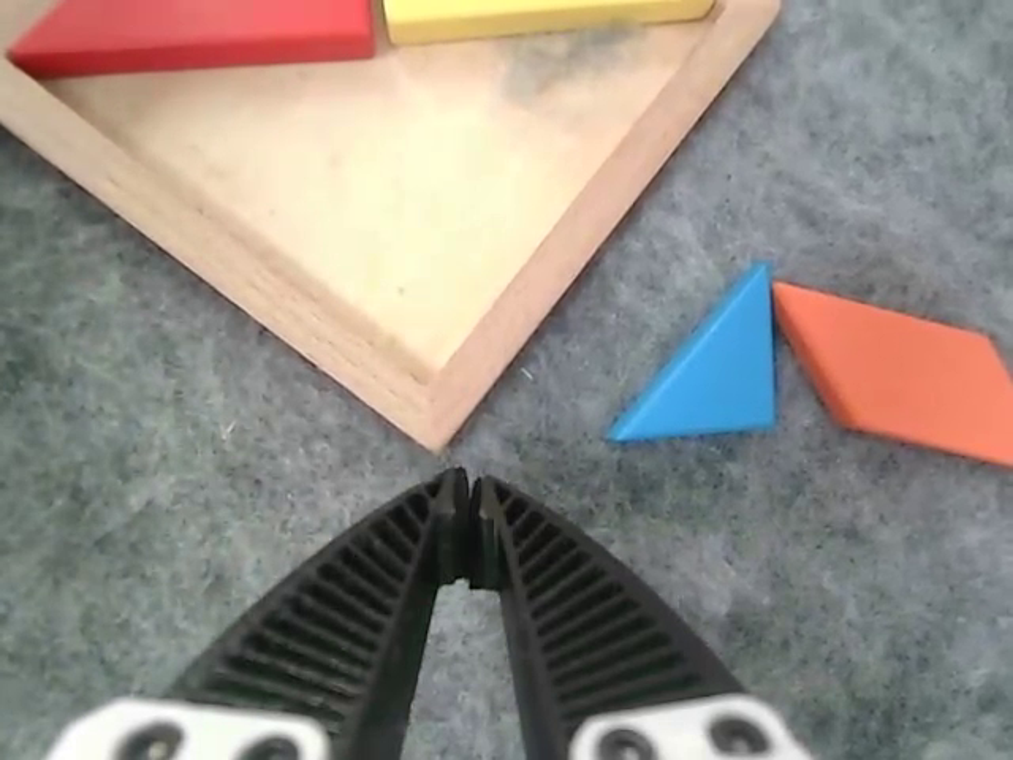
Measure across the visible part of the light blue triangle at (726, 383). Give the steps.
Physical size ≈ 2.4 cm
Opposite edges: (682, 345), (772, 422)
Size in the image = √((772 - 682)² + (422 - 345)²) = 118 px
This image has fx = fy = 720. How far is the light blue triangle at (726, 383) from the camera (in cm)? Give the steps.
Distance = focal length · physical size / size in the image = 720 · 2.4 / 118 = 14.6 cm
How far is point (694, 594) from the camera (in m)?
0.152
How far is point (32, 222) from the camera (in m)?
0.147
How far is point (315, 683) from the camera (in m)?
0.079
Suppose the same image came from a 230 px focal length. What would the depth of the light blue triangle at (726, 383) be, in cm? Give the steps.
Distance = focal length · physical size / size in the image = 230 · 2.4 / 118 = 4.7 cm
